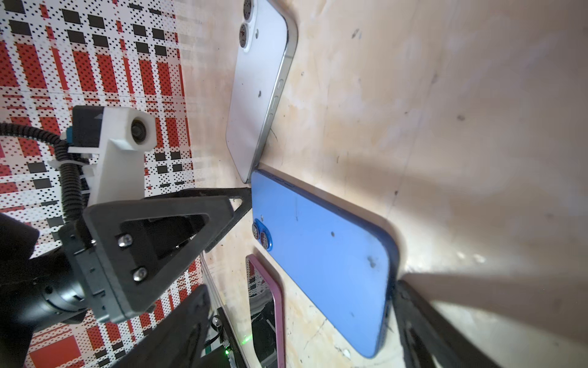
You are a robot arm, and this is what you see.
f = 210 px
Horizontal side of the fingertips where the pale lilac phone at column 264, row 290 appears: left
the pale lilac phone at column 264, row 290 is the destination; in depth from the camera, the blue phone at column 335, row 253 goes farther
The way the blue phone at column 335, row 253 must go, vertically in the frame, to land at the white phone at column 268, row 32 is up.
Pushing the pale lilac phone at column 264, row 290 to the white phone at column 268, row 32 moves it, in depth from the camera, closer
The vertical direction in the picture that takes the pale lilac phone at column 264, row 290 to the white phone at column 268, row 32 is up.
